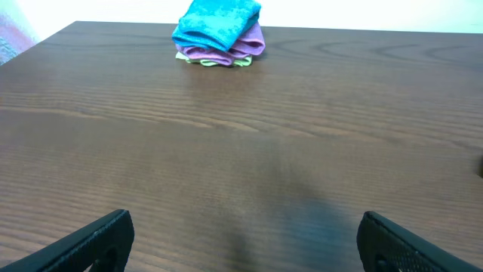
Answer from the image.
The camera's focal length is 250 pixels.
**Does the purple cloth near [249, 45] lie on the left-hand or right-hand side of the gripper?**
right

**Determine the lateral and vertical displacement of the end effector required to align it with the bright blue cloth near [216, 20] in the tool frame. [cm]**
left: 4.2cm; up: 6.8cm

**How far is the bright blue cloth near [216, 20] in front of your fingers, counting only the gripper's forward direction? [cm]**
about 36.2cm

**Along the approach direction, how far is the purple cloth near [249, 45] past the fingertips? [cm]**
about 38.1cm

